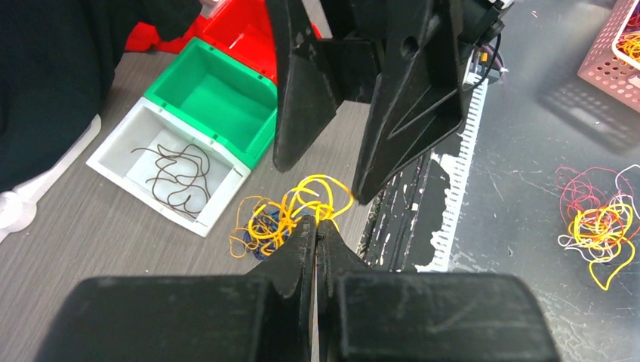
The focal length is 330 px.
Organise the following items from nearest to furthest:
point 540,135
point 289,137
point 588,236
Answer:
point 289,137 < point 588,236 < point 540,135

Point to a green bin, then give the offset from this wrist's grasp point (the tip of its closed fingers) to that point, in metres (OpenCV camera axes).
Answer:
(249, 143), offset (-0.112, -0.082, 0.385)

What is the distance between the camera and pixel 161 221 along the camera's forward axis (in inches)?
19.60

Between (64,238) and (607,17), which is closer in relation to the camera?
(64,238)

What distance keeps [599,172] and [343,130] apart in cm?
45.4

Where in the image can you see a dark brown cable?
(177,175)

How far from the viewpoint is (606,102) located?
600 mm

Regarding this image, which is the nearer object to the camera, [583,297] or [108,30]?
[108,30]

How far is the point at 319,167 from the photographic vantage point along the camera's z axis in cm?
53.5

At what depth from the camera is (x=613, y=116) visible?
59.4 centimetres

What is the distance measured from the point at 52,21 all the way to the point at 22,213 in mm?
282

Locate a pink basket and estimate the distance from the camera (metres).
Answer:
[614,53], 0.528 metres

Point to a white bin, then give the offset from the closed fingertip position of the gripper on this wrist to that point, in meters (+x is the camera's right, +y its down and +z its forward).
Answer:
(113, 162), offset (-0.294, -0.047, 0.316)

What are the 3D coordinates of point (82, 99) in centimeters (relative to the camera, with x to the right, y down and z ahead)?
(-33.8, -12.0, 46.0)

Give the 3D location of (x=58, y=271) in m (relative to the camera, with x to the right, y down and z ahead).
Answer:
(-0.382, 0.130, 0.471)

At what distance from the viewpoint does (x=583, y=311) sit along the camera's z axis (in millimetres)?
504

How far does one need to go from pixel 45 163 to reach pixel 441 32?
1.847 feet

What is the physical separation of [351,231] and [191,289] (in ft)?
1.607

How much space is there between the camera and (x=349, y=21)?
0.201 meters

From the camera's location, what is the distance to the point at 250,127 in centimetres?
54.2

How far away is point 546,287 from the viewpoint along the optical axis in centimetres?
51.0
